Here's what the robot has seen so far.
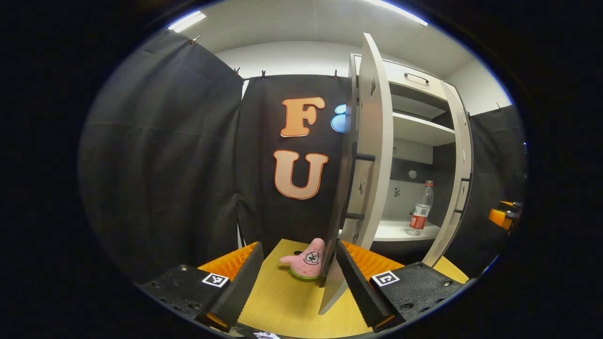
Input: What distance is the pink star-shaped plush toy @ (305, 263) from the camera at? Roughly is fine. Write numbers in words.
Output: fifty-two centimetres
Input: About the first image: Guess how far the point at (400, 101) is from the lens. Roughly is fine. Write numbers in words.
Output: fifty-one centimetres
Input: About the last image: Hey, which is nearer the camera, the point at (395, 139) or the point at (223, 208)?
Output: the point at (395, 139)
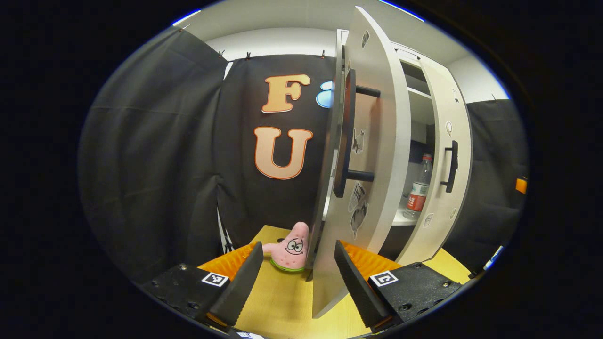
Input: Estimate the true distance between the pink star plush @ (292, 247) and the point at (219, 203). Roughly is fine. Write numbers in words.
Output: sixty-one centimetres
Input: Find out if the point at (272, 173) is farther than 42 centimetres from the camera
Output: yes
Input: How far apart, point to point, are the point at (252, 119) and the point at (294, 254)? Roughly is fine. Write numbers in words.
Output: eighty-one centimetres
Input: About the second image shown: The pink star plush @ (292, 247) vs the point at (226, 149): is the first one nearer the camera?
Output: yes
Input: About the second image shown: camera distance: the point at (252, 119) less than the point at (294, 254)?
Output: no
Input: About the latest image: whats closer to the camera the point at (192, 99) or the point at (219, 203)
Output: the point at (192, 99)
